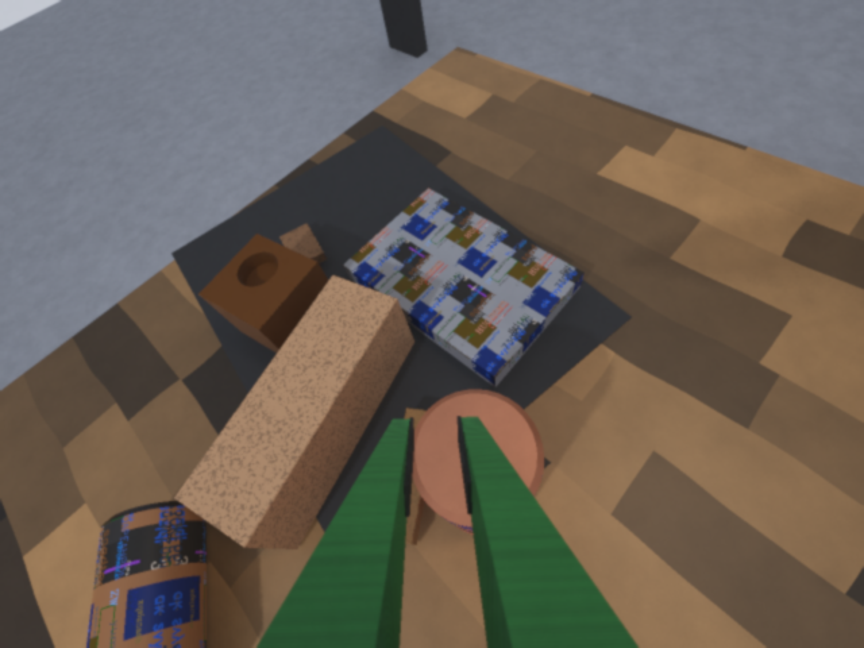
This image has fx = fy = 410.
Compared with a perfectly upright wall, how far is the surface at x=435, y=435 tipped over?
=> approximately 90 deg
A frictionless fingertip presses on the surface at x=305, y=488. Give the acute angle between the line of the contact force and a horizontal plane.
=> approximately 0 deg
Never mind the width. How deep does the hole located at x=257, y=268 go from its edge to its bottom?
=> approximately 1.5 cm
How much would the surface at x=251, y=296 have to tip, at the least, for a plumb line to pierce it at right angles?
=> approximately 0 deg
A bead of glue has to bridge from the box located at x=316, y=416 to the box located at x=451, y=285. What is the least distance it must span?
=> approximately 1.2 cm
